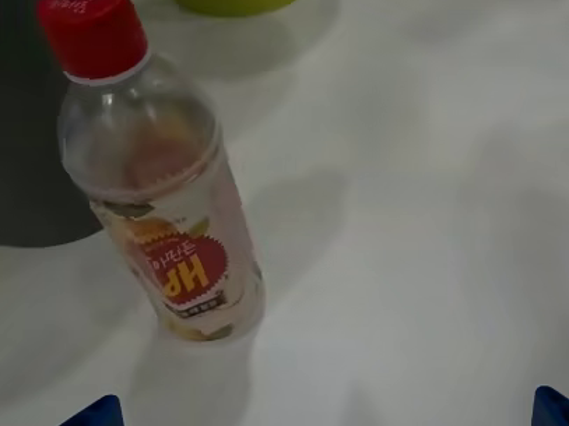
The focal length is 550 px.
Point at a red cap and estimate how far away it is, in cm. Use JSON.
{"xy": [94, 24], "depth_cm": 17.9}
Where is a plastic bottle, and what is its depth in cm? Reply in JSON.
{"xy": [160, 171], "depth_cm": 21.7}
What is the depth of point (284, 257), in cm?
37.3
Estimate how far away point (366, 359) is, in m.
0.330
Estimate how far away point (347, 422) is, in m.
0.309
